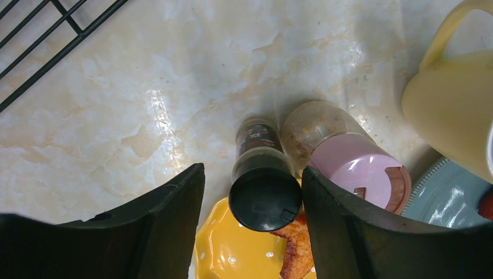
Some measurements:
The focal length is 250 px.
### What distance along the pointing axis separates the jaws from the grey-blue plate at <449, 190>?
3.3 cm or so.

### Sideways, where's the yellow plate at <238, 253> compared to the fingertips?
About 1.3 cm left.

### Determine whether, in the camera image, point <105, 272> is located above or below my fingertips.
Point <105, 272> appears below the fingertips in the camera image.

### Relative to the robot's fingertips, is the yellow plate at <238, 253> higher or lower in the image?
The yellow plate at <238, 253> is lower in the image.

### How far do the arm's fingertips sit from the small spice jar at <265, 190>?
roughly 2.7 cm

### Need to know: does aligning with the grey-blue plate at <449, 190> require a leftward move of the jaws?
no

